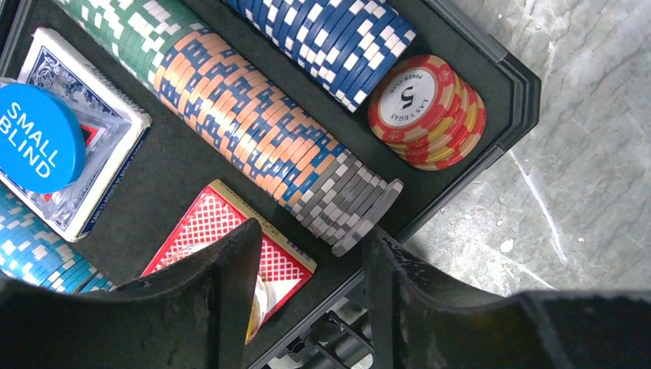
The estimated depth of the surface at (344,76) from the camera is 12.1cm.
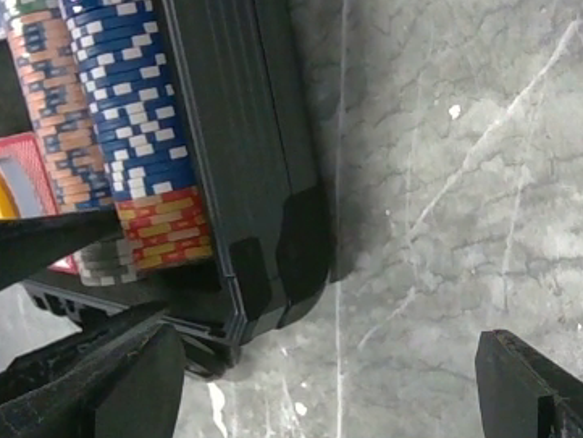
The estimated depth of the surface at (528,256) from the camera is 19.9cm.
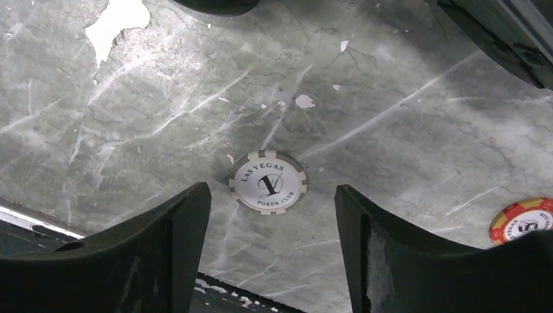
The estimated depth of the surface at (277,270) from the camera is 20.0cm.
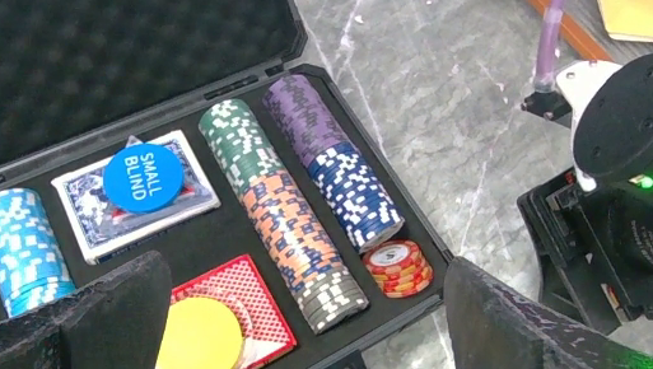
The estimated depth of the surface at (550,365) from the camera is 7.9cm.
